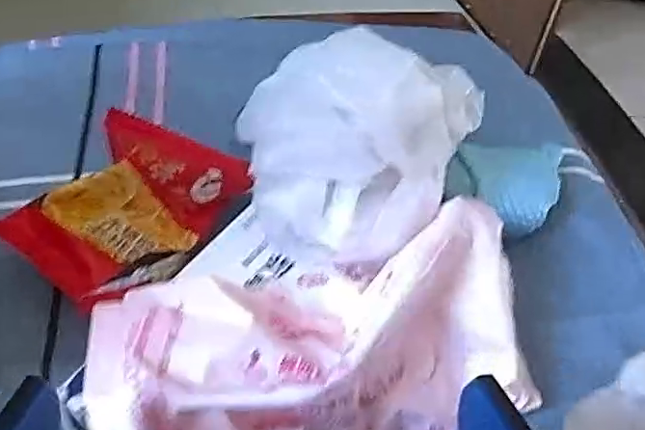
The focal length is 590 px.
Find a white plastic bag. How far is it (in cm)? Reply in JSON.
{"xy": [353, 127], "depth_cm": 16.8}
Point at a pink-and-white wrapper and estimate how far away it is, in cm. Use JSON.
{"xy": [256, 392], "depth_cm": 13.6}
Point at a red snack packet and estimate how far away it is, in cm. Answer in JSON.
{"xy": [122, 228], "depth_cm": 21.3}
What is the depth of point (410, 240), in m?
0.184
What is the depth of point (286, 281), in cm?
19.4
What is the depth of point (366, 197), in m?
0.178
